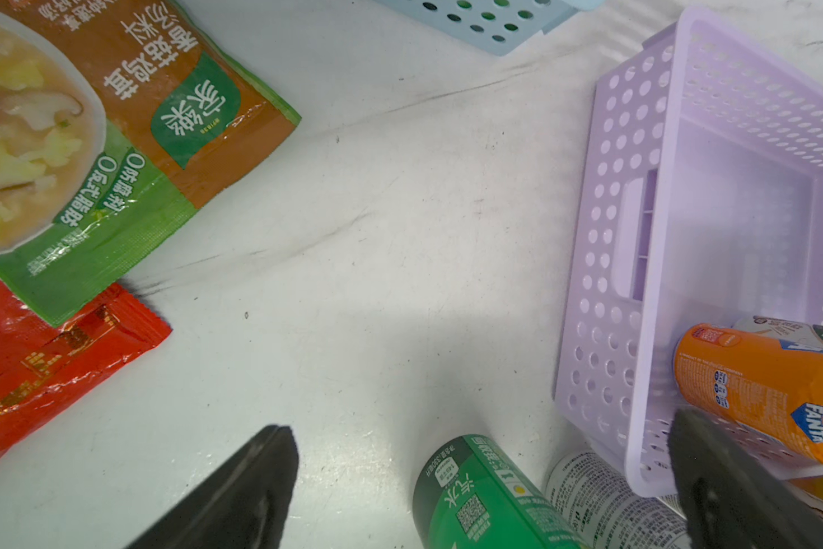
Right now, the soup packet at (85, 118) is 7.4 inches from the gripper tips.
Relative to where the gripper currently aims, the green can at (481, 512) lies 0.4 inches right and 4.3 inches down.
The off-center distance of the small orange metal can at (795, 391) from the gripper centerline is 8.1 inches right.
Taken left-right from the claw, the basket at (753, 192) is located 11.0 inches right.
